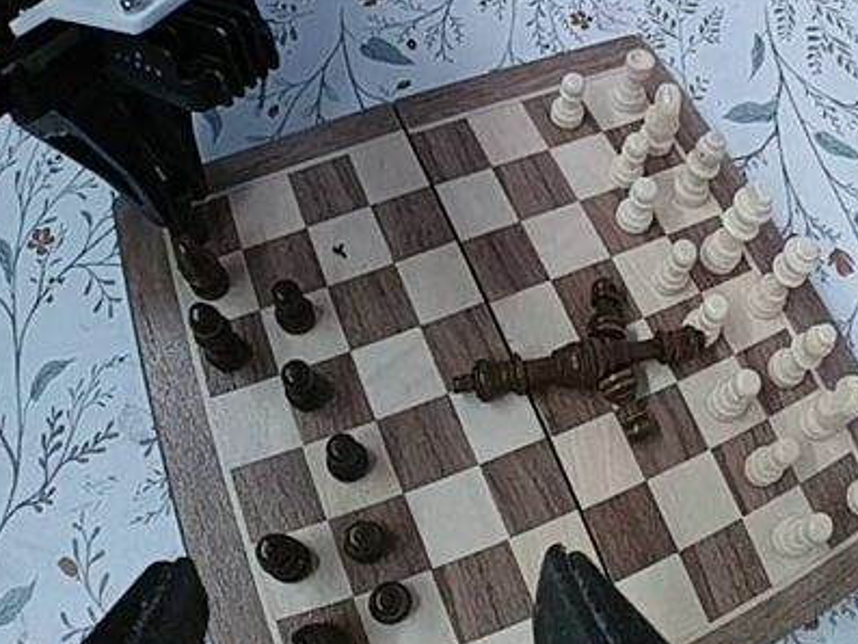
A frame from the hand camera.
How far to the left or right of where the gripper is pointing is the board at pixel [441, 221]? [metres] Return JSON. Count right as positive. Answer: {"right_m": 0.037}
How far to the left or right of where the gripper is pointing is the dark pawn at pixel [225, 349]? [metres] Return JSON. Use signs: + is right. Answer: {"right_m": -0.051}
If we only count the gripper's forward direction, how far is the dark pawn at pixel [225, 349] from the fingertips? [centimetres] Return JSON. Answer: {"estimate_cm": 17.0}
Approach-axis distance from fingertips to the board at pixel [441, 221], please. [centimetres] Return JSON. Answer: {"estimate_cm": 22.5}
